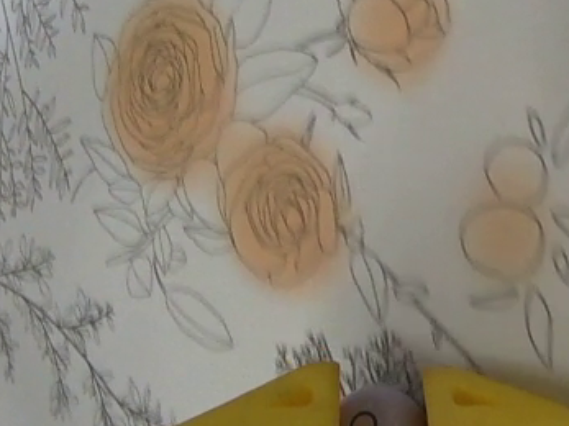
How far into the scene is point column 59, row 394, counting from the camera? Give it in cm.
=> It's roughly 16.5 centimetres from the lens.
Does point column 304, row 33 fall at a range of less than 28 centimetres from the camera?
=> Yes.
Not the pixel distance, the real one: how far is point column 304, row 33 from point column 466, row 320? Give it in cm.
=> ~5.7 centimetres
